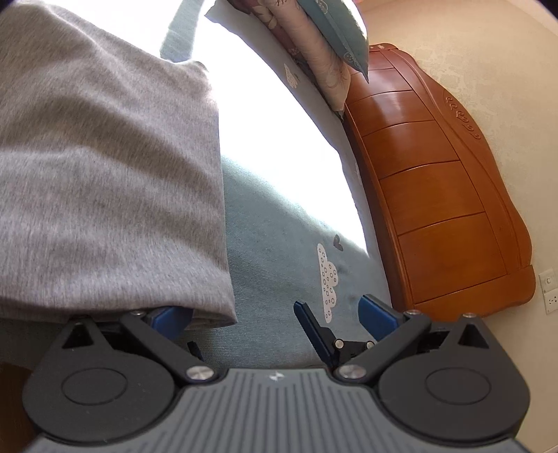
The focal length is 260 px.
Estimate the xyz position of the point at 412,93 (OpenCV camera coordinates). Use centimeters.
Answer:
(71.2, -74.7, 108.1)

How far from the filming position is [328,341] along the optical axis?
0.624 ft

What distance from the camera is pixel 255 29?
1.939 ft

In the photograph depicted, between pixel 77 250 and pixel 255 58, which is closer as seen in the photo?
pixel 77 250

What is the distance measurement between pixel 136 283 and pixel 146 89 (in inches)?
6.03

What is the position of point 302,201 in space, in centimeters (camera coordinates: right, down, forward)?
(4.3, -5.5, 42.0)

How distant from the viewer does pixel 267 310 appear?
264 millimetres

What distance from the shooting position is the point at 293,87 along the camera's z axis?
644mm

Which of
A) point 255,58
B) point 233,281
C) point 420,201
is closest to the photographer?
point 233,281

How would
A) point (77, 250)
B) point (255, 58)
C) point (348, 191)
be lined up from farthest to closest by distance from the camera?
point (348, 191)
point (255, 58)
point (77, 250)

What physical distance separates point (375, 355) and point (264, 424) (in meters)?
0.039

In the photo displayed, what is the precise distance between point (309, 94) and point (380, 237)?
22.03 inches

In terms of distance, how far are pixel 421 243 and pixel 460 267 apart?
169 mm

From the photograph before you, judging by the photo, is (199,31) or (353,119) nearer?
(199,31)

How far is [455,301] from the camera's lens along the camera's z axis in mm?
680

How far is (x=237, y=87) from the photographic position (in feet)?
1.189

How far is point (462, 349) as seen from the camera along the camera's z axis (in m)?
0.059

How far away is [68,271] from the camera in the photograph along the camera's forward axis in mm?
88

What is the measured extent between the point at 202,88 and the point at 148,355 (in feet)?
0.832

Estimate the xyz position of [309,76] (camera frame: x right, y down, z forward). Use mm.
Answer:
(139, -664, 933)

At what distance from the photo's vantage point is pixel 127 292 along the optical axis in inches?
4.41

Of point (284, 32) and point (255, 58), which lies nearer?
point (255, 58)

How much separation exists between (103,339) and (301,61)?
43.72 inches
